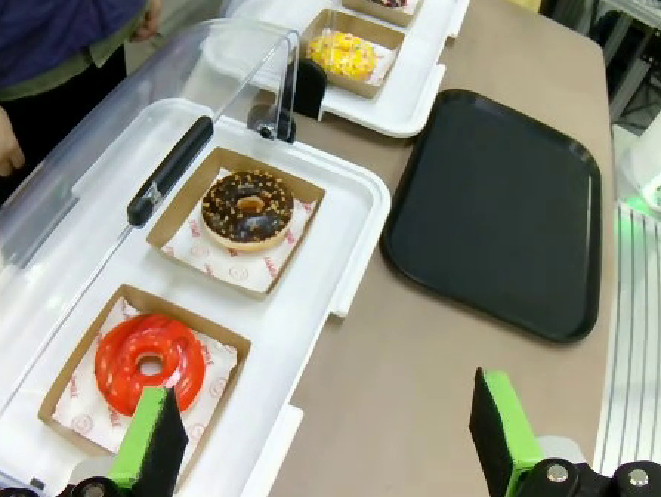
Q: Which one is farther, camera-wise: the pale crumbs at (249, 204) or pixel (497, 8)?
A: pixel (497, 8)
Q: Of the two, pixel (79, 389) and the black tray at (496, 212), which one is farther back?
A: the black tray at (496, 212)
Q: Now find how far the red donut at (150, 363) is from the black tray at (496, 212). Use inches.
A: 16.8 inches
Q: Does the red donut at (150, 363) fall at a range of less than 7 inches from the camera? (yes/no)
A: no
Q: Which is farther out, pixel (431, 266) or pixel (633, 349)?
A: pixel (633, 349)
